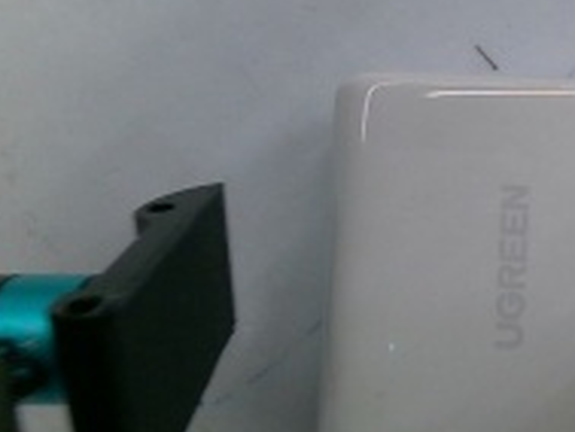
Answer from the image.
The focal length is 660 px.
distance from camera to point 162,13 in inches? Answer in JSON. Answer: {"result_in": 4.7}
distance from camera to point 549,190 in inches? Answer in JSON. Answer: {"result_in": 3.1}
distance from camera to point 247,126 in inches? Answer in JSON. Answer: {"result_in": 4.5}
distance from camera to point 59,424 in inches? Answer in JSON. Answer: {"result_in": 4.0}
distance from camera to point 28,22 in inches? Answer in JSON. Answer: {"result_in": 4.8}
